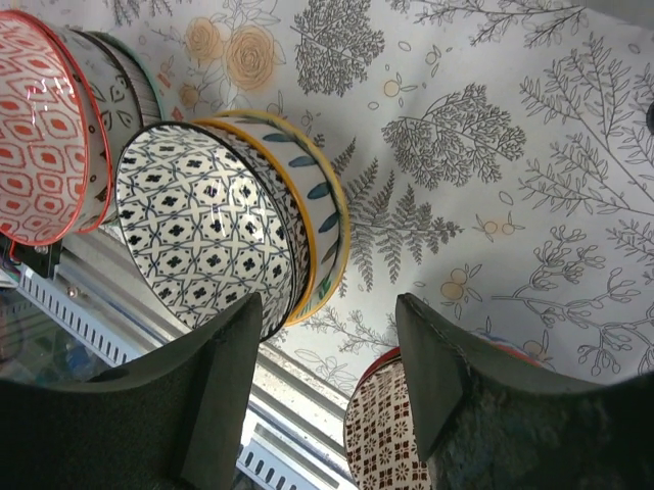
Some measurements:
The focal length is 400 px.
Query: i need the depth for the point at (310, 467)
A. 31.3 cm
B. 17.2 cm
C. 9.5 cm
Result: A.
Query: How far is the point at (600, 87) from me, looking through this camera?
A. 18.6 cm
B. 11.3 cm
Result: A.
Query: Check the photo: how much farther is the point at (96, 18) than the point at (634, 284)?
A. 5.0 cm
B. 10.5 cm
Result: B.
